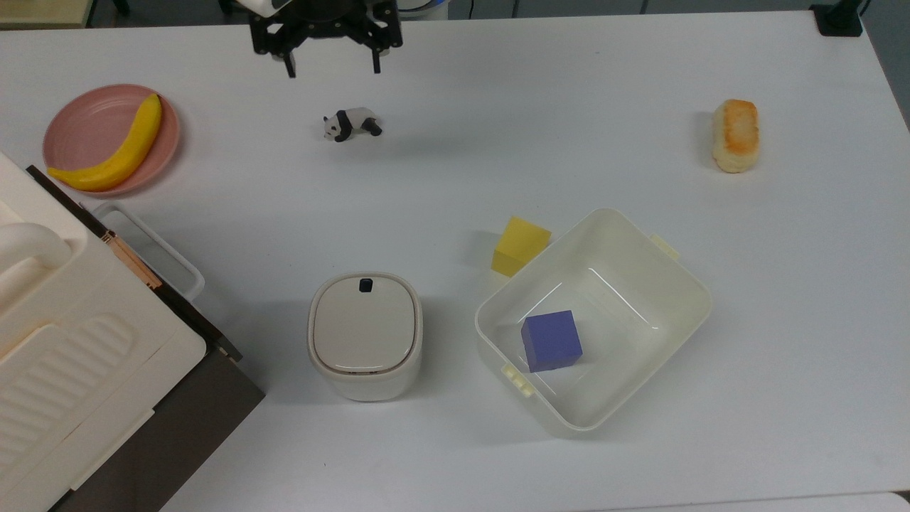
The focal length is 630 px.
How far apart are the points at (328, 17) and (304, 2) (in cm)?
2.7
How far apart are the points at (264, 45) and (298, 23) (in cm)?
5.0
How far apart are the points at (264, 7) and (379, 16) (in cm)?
14.9
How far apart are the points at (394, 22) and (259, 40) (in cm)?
13.6
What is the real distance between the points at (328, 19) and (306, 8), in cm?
2.3
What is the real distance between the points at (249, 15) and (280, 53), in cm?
5.8
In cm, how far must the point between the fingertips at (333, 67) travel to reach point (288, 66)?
5.1
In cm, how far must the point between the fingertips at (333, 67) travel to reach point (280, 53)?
6.8
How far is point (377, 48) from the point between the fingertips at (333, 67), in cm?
6.9
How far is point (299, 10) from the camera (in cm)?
57.0
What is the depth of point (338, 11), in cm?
57.7
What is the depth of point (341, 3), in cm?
57.1
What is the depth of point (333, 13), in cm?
57.6
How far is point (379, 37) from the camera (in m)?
0.659
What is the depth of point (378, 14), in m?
0.623
